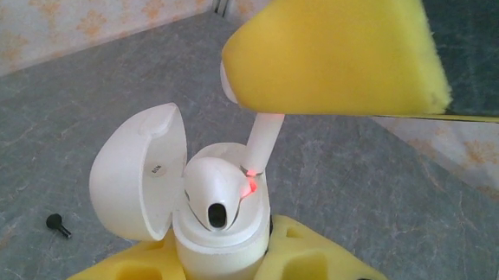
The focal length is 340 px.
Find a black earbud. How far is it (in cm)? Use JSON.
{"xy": [56, 225], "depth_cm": 37.1}
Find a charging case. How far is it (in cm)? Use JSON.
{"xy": [215, 254], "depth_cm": 6.4}
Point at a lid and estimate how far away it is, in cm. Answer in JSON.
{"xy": [139, 167], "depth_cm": 6.7}
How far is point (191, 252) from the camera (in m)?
0.066
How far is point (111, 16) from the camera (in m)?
0.630
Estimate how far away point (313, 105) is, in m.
0.063
